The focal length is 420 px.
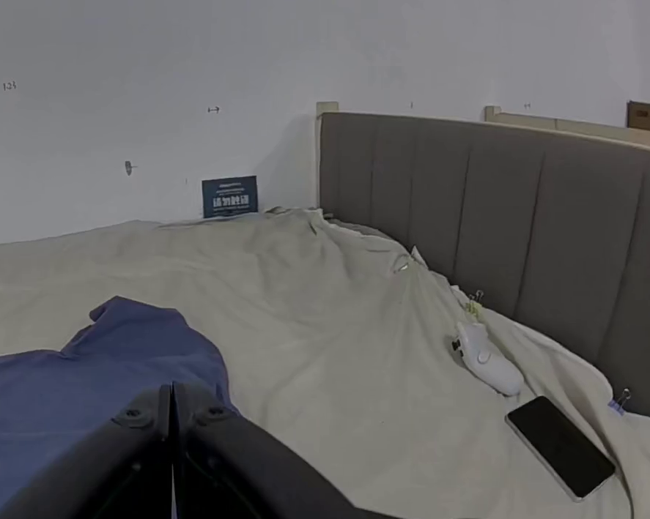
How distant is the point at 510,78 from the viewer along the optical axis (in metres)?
1.680

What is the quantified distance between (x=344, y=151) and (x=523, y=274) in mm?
632

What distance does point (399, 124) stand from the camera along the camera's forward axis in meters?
0.869

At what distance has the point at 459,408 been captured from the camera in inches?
19.50

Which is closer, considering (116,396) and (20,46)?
(116,396)

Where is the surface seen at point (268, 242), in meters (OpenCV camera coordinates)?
(-0.133, -0.040, 0.990)

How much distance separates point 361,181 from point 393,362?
56.9cm

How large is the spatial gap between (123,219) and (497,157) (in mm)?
1020

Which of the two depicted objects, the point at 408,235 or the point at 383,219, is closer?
the point at 408,235

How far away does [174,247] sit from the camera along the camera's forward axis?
0.944 metres

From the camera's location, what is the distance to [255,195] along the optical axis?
1.310 meters

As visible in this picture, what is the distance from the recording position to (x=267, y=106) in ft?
4.046

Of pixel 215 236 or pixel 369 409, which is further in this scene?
pixel 215 236

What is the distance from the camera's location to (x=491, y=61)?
1.601 m

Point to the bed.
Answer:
[561,448]

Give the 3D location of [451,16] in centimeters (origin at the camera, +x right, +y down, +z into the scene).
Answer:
(56.4, -90.1, 144.3)

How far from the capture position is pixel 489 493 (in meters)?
0.378

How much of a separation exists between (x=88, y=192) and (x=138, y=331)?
0.730m
